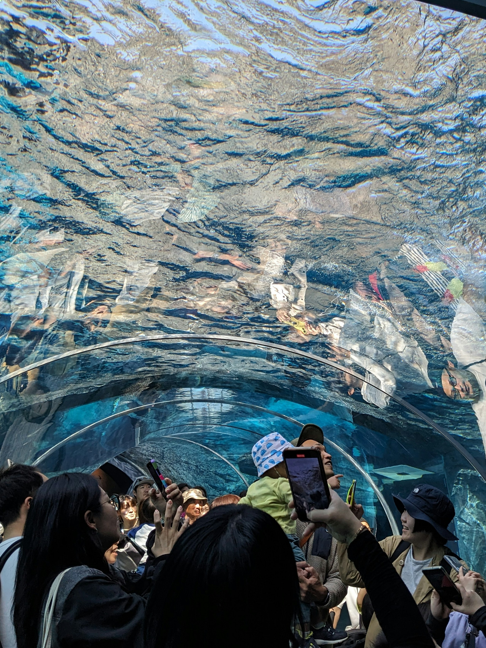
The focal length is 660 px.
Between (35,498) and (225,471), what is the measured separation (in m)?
22.0

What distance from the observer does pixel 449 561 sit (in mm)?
5979

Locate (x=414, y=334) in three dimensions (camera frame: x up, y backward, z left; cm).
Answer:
(-14, -873, -231)

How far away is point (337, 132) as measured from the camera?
6.11 metres

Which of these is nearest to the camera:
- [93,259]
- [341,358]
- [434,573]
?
[434,573]

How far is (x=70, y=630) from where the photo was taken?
2297 millimetres

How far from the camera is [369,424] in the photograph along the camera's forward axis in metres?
12.8

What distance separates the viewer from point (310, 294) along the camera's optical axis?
9.23 m

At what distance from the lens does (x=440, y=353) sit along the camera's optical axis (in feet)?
28.3

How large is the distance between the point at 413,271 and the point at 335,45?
10.1ft

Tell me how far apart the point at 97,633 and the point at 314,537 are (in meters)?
3.46

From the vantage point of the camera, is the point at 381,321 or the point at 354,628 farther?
the point at 381,321

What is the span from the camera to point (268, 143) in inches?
252

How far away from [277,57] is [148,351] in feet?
26.8

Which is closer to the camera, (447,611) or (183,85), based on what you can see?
(447,611)

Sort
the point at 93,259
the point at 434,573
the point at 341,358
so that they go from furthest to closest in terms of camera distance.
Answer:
1. the point at 341,358
2. the point at 93,259
3. the point at 434,573

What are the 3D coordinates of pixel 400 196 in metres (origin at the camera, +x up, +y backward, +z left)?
(1.30, -6.61, -1.61)

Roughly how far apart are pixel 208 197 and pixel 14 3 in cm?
291

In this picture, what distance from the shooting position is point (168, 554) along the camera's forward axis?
1.62 metres

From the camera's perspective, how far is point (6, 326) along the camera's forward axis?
30.7 feet

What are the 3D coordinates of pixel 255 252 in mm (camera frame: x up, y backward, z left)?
(925, -8494, -165)

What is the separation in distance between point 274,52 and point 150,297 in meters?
5.44

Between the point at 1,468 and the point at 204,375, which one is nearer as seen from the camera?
the point at 1,468
